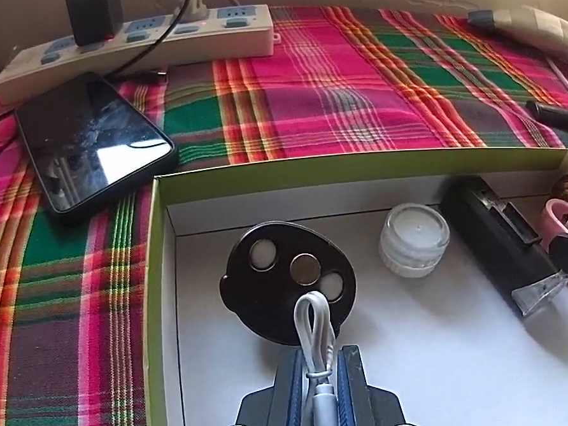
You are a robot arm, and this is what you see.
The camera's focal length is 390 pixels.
> Do you know how wide the small jar seen at [415, 232] is?
approx. 2.6 centimeters
> Hey, which is nearer the camera, the power strip seen at [231, 30] or the small jar seen at [415, 232]?
the small jar
